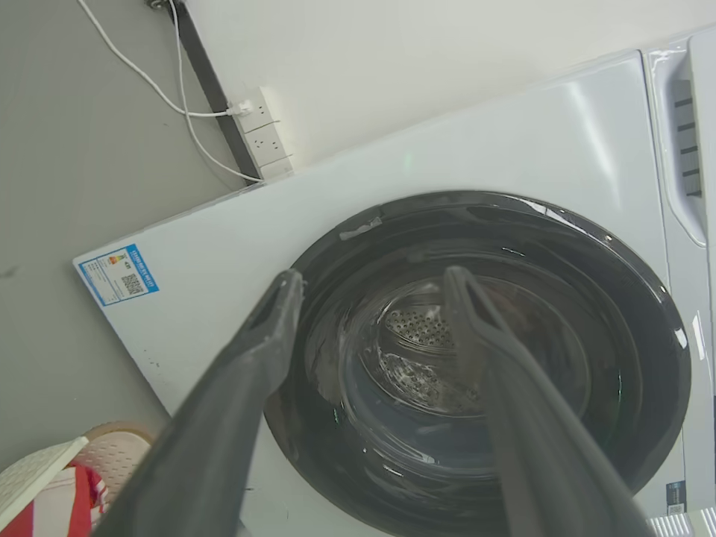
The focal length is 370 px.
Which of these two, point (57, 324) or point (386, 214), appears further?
point (57, 324)

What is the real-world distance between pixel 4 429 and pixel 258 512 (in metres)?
0.39

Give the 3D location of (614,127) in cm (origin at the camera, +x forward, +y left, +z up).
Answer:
(32.7, -24.6, 13.6)

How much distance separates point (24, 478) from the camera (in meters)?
0.34

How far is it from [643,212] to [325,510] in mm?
615

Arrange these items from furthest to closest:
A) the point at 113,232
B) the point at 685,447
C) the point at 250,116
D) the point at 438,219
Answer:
the point at 250,116
the point at 113,232
the point at 685,447
the point at 438,219

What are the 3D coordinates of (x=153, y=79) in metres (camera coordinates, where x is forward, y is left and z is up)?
(0.827, 0.461, 0.427)

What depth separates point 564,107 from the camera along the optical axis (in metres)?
0.33

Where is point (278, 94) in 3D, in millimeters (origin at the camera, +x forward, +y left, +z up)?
(976, 211, 467)

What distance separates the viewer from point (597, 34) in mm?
696

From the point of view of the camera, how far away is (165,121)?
82.6 centimetres

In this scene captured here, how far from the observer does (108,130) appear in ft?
2.23

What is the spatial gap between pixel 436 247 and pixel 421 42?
0.69 meters

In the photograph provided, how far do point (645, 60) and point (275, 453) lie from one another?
0.67 meters

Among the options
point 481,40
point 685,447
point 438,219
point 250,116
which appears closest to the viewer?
point 438,219

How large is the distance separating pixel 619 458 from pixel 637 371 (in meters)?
0.12

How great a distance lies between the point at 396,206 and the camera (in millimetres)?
372

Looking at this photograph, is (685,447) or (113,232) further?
(113,232)

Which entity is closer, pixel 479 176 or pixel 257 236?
pixel 479 176

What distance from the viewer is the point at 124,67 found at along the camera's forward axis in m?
0.76

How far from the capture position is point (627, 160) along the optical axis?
0.34m

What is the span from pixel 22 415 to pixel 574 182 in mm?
681

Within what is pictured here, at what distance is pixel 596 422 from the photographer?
418mm
